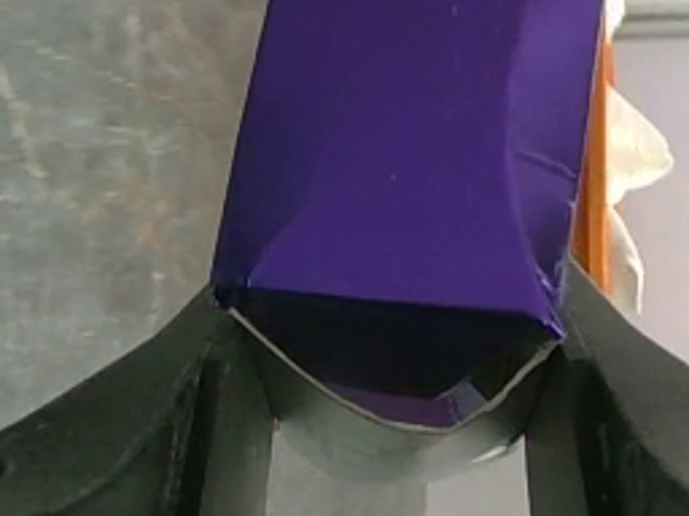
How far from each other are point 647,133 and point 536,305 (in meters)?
0.64

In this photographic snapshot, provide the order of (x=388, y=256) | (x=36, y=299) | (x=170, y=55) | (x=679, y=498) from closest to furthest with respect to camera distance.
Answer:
(x=679, y=498)
(x=388, y=256)
(x=36, y=299)
(x=170, y=55)

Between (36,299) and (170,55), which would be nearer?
(36,299)

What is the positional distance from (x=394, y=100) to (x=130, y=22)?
301mm

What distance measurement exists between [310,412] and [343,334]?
1.6 cm

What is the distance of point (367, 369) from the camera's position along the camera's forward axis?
119mm

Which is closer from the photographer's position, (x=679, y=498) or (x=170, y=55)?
(x=679, y=498)

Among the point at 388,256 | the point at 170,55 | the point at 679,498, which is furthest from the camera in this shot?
the point at 170,55

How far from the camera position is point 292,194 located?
116 mm

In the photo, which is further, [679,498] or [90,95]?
[90,95]

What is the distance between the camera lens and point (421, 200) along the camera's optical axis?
0.373ft

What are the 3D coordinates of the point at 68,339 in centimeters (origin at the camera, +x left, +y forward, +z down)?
(9.2, 36.5, 2.6)

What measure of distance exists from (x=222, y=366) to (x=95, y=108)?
0.961 feet

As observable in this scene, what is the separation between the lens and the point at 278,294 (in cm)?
11.3

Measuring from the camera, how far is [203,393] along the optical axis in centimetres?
9.4

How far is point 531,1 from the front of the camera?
121 millimetres

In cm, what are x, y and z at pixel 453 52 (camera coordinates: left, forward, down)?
(-1.3, 11.9, -2.4)

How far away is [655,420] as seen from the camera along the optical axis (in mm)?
83

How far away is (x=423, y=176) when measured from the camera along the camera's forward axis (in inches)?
4.51

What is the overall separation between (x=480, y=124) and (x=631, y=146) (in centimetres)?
61.4

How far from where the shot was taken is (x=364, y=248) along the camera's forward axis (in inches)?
4.44

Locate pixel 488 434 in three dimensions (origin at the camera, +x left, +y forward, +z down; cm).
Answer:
(-1.7, 12.6, 2.0)

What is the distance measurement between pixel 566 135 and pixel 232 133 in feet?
1.29
